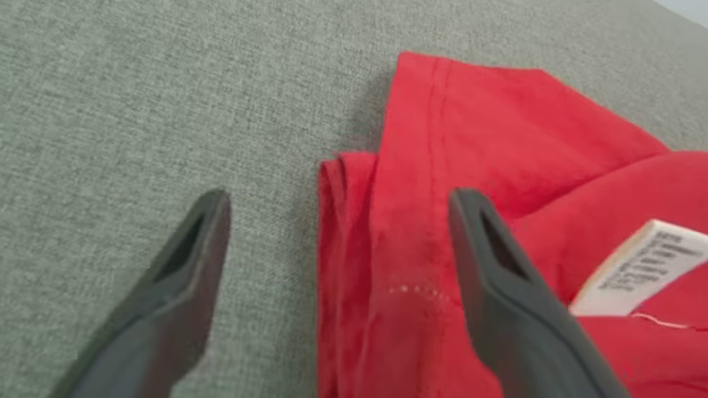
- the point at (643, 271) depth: 13.3 cm
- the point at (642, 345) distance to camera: 15.2 cm
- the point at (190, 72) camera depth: 15.4 cm
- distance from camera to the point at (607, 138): 19.6 cm
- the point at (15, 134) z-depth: 12.4 cm
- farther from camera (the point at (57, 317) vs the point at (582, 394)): The point at (57, 317)
